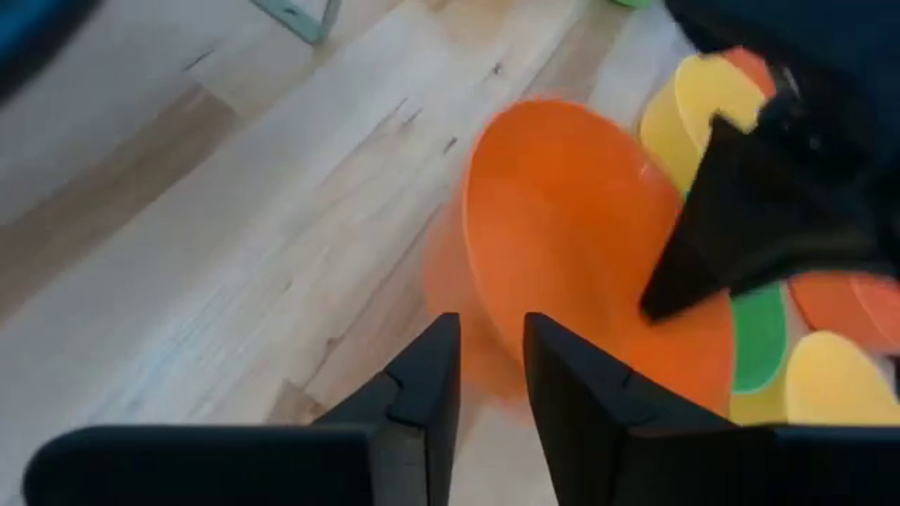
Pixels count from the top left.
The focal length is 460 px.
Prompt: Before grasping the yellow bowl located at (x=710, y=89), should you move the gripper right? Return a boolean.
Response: True

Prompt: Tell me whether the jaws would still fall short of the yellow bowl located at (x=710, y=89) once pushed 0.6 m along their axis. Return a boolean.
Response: False

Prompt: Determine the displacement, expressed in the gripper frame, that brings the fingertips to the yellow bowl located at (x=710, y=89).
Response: 0.191 m right, 0.059 m up and 0.283 m forward

